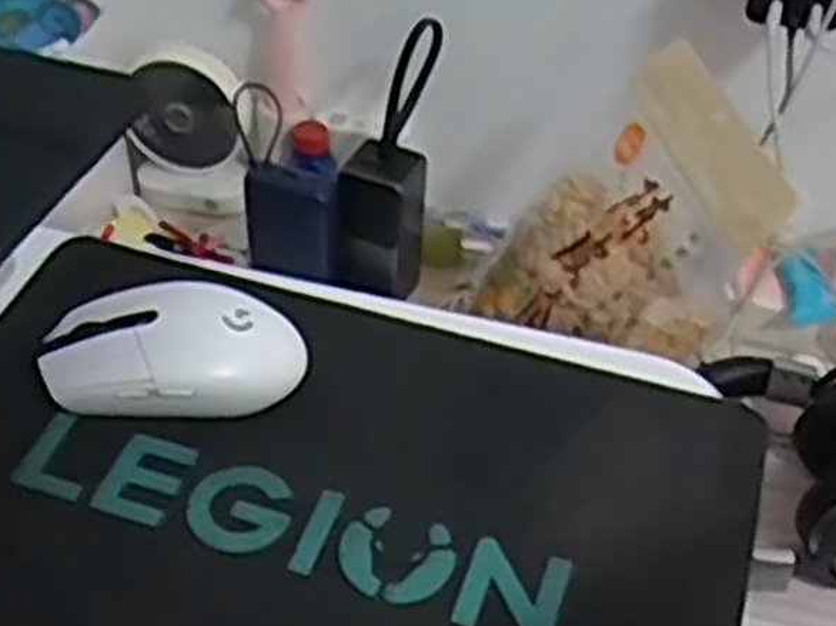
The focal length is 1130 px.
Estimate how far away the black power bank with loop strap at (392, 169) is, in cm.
83.6
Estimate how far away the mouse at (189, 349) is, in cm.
48.8
